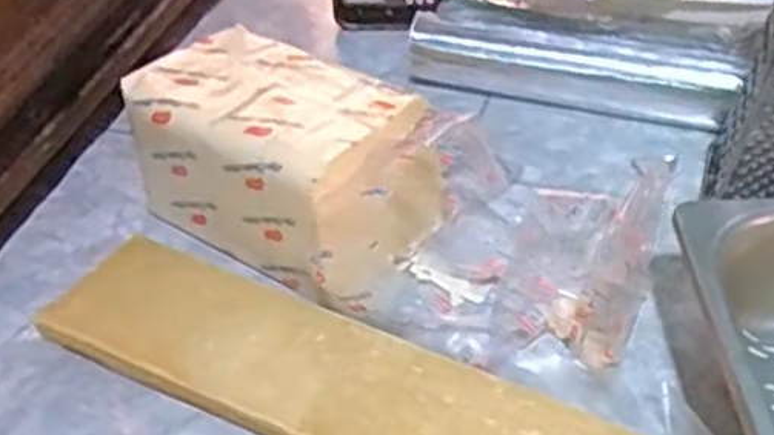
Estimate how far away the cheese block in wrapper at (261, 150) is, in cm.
47.9
